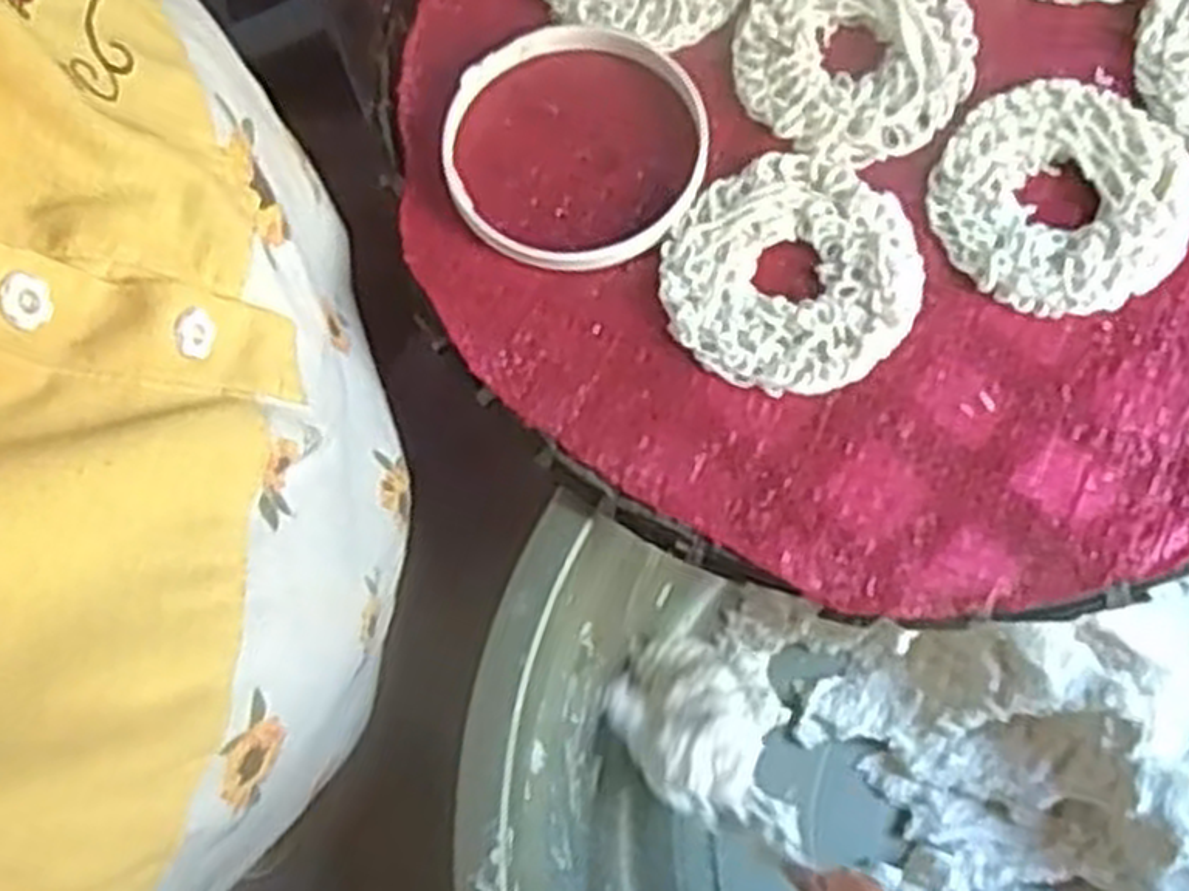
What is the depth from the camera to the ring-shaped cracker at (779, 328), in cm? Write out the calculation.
Opposite edges: (657, 269), (924, 269)
Physical size across the line of sight ≈ 8.6 cm
Size in pixels = 924 − 657 = 267 px
Focal length ≈ 1210 px
Depth = focal length × physical size ÷ size in pixels = 1210 × 8.6 ÷ 267 = 39.0 cm
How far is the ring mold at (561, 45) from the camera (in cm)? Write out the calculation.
Opposite edges: (440, 143), (710, 143)
Physical size across the line of sight ≈ 9.1 cm
Size in pixels = 710 − 440 = 270 px
Depth = focal length × physical size ÷ size in pixels = 1210 × 9.1 ÷ 270 = 40.8 cm
